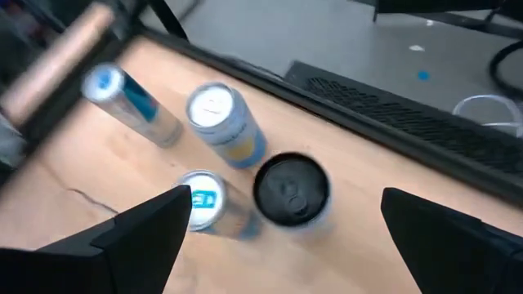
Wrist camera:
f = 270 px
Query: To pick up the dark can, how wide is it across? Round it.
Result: 5 cm.
